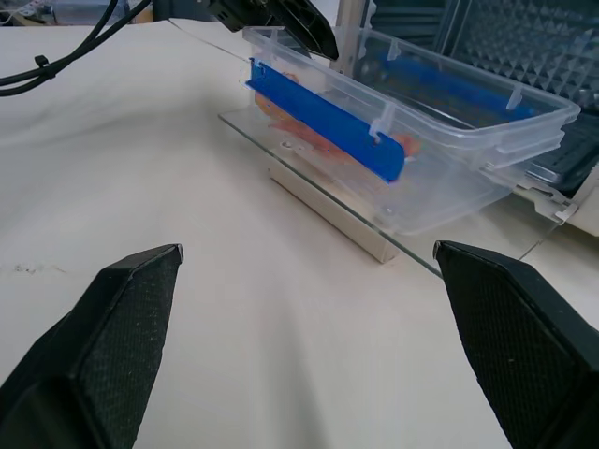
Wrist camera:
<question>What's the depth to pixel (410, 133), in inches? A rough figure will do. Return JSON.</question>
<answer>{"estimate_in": 7}</answer>
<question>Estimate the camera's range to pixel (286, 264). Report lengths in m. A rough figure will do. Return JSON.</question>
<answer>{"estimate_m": 0.22}</answer>
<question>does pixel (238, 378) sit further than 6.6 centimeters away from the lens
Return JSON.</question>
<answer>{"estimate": true}</answer>
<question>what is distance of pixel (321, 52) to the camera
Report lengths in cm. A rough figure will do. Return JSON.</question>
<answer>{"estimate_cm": 30}</answer>
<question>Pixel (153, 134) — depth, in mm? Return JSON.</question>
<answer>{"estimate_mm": 336}</answer>
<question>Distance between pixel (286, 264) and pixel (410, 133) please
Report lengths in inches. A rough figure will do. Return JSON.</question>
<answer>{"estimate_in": 4}</answer>
